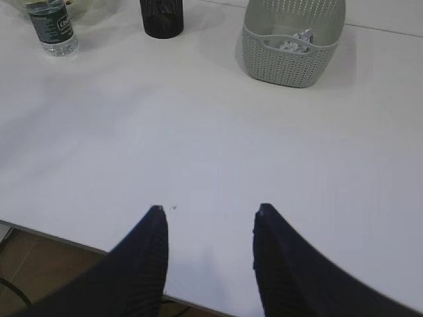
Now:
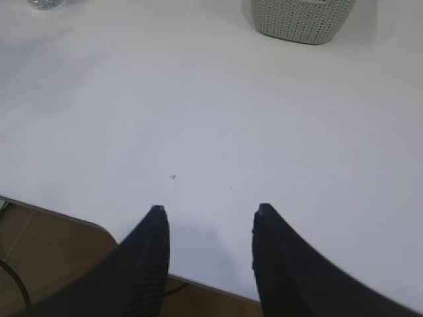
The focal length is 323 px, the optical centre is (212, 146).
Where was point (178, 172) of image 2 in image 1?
[178, 203]
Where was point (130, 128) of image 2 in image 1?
[135, 163]
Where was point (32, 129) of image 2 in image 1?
[48, 165]
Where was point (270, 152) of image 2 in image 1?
[261, 184]
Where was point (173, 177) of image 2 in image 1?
[174, 207]
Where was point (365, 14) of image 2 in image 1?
[344, 60]
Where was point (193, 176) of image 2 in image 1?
[192, 206]
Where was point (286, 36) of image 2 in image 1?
[274, 81]
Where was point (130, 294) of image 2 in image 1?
on the gripper
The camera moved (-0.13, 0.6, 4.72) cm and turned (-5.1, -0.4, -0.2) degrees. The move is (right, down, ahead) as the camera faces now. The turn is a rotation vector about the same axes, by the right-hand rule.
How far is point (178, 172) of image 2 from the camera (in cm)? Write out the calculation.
In image 1: (178, 203)
Lens distortion: small
With the camera's turn undone = (178, 203) rotated by (5.1, 0.4, 0.2) degrees = (181, 174)
Shift in x = 181 - 178 = 3 px, too small to triangulate
Estimated depth ≈ 36.4 cm
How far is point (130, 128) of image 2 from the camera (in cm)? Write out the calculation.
In image 1: (135, 163)
Lens distortion: small
With the camera's turn undone = (135, 163) rotated by (5.1, 0.4, 0.2) degrees = (137, 134)
Shift in x = 137 - 130 = 7 px, too small to triangulate
Estimated depth ≈ 39.7 cm
